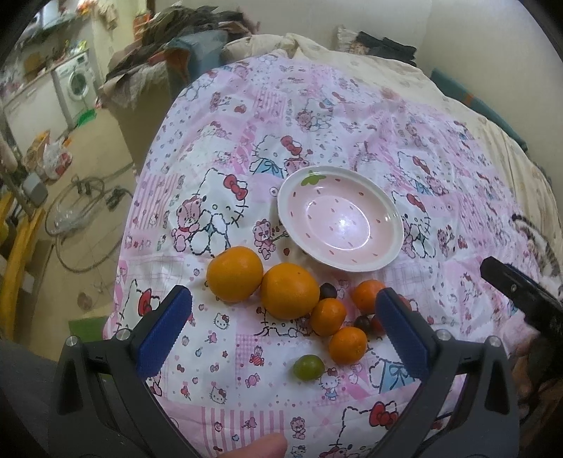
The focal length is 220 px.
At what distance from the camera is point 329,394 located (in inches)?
6.82

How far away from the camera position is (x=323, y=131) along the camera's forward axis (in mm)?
438

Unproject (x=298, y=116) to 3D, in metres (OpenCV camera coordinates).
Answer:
(0.040, -0.270, 0.484)

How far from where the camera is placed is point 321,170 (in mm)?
358

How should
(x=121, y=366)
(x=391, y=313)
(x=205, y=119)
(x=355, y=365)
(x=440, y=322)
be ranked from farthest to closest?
(x=205, y=119), (x=440, y=322), (x=355, y=365), (x=391, y=313), (x=121, y=366)

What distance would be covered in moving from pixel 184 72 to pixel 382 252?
52.3 centimetres

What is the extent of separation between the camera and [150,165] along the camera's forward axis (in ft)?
1.052

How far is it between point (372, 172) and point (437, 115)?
68.6 centimetres

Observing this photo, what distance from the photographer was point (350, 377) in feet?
0.615

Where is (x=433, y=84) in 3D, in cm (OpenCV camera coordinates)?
(89.8, -84.4, 84.8)

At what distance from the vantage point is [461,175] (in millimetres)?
436

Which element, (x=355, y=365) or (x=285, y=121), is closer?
(x=355, y=365)

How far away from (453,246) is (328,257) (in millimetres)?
272

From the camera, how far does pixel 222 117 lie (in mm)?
403

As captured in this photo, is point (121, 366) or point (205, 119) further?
point (205, 119)

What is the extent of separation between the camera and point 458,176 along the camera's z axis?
400 mm

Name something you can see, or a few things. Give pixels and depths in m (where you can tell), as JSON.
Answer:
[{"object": "green fruit", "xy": [308, 366], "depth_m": 0.179}, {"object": "beige quilt", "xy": [369, 63], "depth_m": 0.953}, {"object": "striped cat", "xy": [538, 246]}, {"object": "washing machine", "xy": [75, 86]}, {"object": "empty pink strawberry-print plate", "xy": [387, 259], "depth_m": 0.264}]

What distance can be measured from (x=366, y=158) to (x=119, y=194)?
3.715 feet
